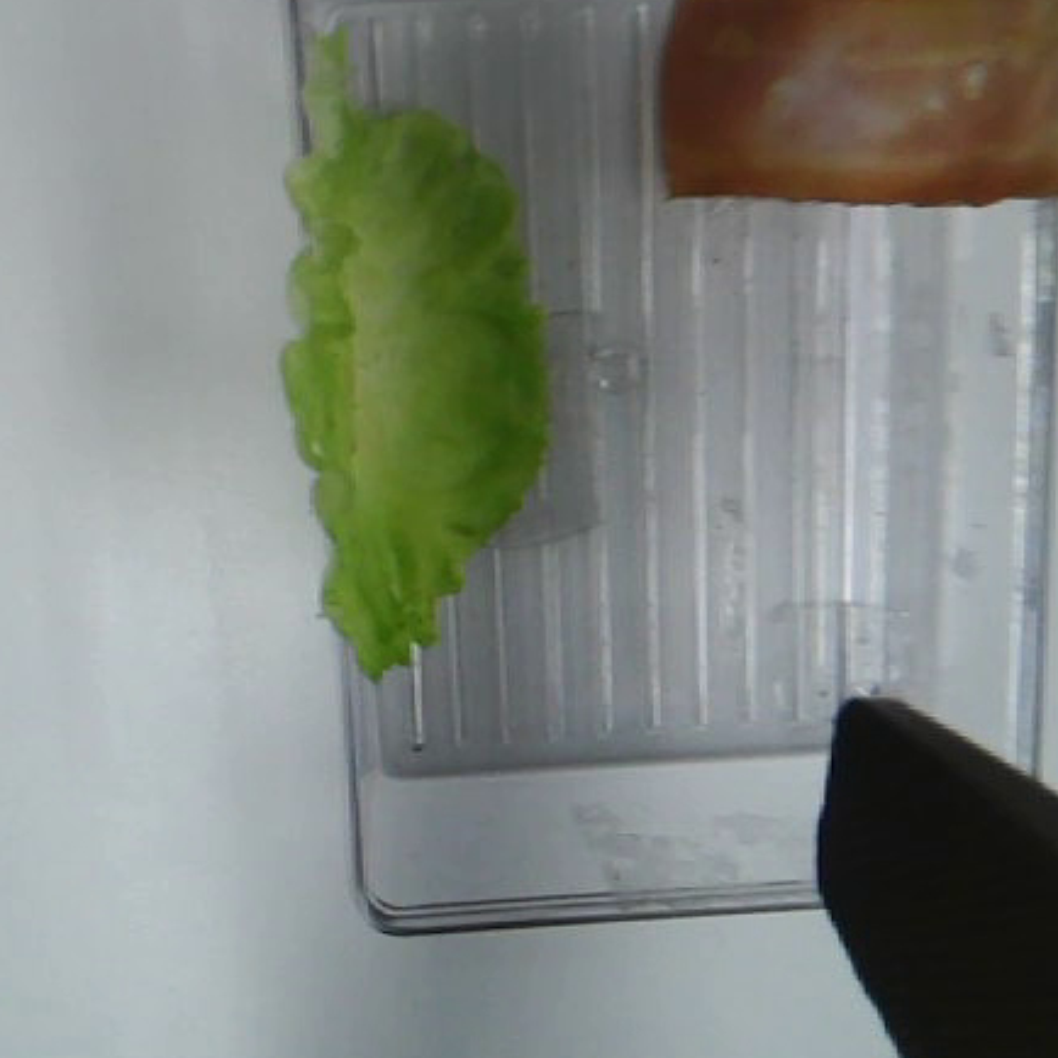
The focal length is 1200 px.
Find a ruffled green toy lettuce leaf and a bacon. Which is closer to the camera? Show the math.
Ruffled green toy lettuce leaf: at (415, 371), depth: about 25.1 cm
Bacon: at (978, 84), depth: about 22.4 cm
Compare the depths: 22.4 < 25.1
Answer: bacon
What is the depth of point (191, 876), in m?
0.28
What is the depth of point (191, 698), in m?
0.28
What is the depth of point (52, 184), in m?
0.25
